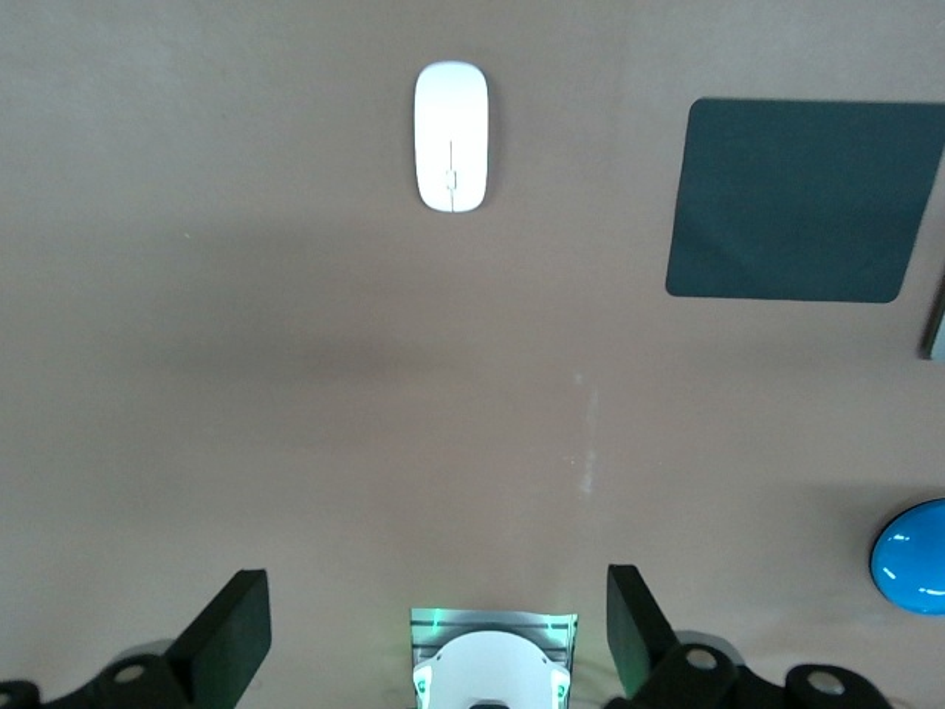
Question: Is the gap between the fingertips and the white mouse smaller than 0.19 meters?
[A] No
[B] Yes
Answer: A

